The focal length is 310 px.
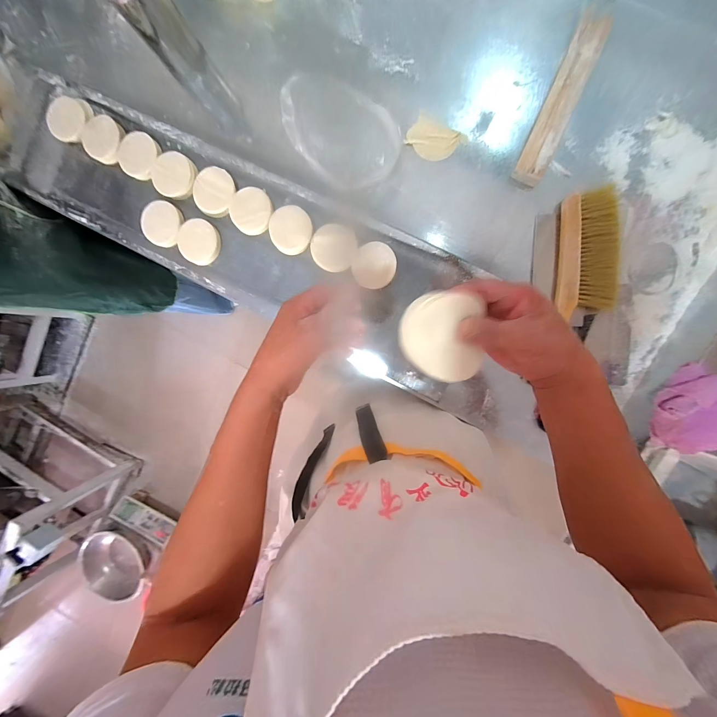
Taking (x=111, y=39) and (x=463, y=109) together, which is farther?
(x=111, y=39)

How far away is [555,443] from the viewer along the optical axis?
35.1 cm

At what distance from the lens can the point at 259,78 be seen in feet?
2.120

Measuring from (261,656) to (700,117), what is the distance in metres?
0.976

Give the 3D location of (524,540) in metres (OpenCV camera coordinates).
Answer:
(0.138, 0.151, 0.254)

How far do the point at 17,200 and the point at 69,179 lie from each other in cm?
13.6

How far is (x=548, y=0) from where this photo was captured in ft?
1.841

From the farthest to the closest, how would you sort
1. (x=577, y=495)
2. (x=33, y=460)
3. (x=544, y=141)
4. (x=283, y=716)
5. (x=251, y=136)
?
1. (x=33, y=460)
2. (x=251, y=136)
3. (x=544, y=141)
4. (x=577, y=495)
5. (x=283, y=716)

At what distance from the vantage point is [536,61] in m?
0.568

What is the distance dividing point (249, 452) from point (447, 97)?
0.721 metres

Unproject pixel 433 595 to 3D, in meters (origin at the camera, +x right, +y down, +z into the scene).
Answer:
(0.052, 0.166, 0.214)

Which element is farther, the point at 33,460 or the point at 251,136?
the point at 33,460

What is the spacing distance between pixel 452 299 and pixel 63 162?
37.14 inches

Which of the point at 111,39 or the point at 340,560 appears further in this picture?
the point at 111,39

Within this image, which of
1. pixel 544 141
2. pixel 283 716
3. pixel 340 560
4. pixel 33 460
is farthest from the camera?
pixel 33 460

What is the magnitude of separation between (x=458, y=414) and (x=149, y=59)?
1.018 meters

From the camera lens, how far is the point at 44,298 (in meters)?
0.791

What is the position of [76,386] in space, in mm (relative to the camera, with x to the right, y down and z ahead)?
(-1630, 163, 1772)

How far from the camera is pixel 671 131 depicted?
53.9 cm

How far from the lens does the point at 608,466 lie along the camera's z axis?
31.7cm

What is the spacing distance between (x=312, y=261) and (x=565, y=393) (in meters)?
0.486

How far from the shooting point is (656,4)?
49.3cm

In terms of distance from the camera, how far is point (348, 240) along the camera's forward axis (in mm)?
583
